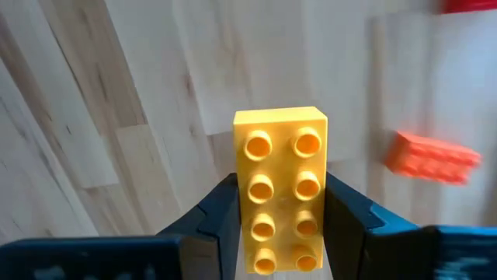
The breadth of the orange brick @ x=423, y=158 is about 0.034 m.
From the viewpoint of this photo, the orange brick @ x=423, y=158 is 0.205 m away.
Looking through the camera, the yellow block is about 0.085 m away.
